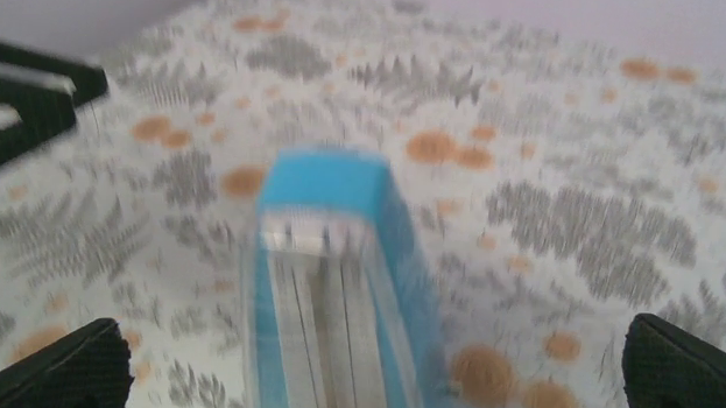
Depth to the light-blue metronome, please. Measure in centimeters. Leave out the unit.
15.6

What lateral offset separates the light-blue metronome from the gripper's fingertips? Measure in centimeters.
left: 1.2

